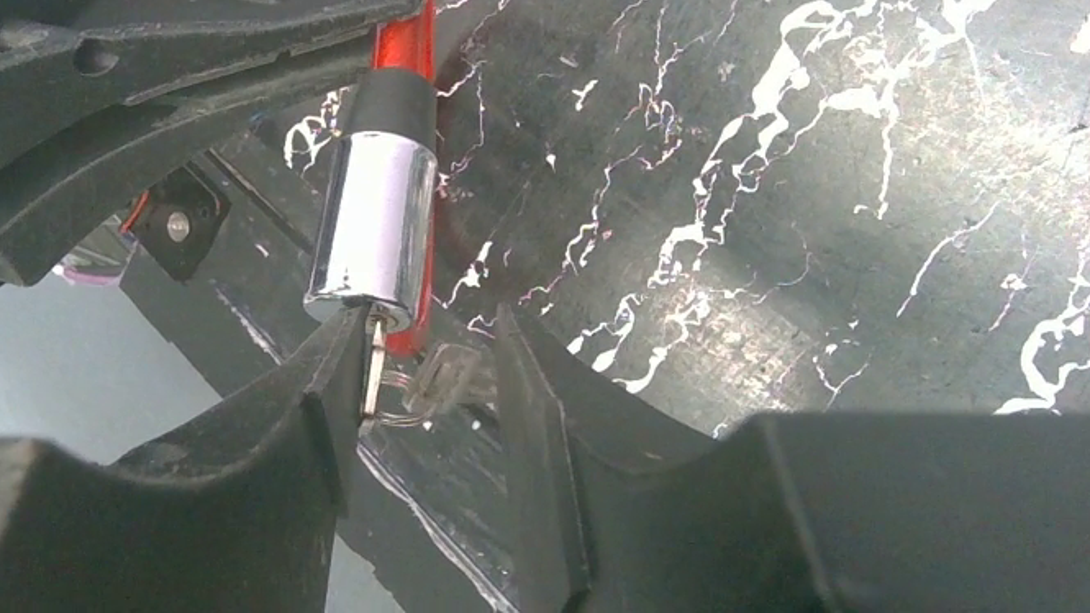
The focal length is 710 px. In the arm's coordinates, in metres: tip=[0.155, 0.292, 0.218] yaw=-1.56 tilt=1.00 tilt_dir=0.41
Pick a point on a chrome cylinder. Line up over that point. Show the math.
Chrome cylinder: pixel (374, 227)
Where the gripper would land: (403, 310)
Error right in the image ≈ -0.005 m
Error up in the image ≈ 0.018 m
Image right, in the arm's axes = (cos(yaw), sin(yaw)) = (cos(-1.56), sin(-1.56)) = (0.011, -1.000)
Image up, in the arm's axes = (-sin(yaw), cos(yaw)) = (1.000, 0.011)
Move = error right · image right + error up · image up = -0.005 · (0.011, -1.000) + 0.018 · (1.000, 0.011) = (0.018, 0.005) m
Goal = tip + move = (0.155, 0.292) + (0.018, 0.005) = (0.173, 0.297) m
Distance to move = √(0.018² + 0.005²) = 0.019 m
Already lined up (within 0.02 m)? 0.019 < 0.02, so yes
